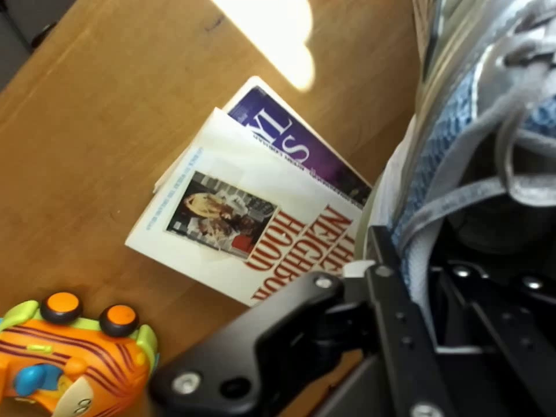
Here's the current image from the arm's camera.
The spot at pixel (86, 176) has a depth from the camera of 31.3 cm.
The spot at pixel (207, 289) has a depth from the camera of 36.5 cm.
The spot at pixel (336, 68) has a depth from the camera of 28.3 cm.
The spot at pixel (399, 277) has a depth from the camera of 12.1 cm.
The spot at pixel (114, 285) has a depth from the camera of 35.9 cm.
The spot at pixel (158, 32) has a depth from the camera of 27.0 cm.
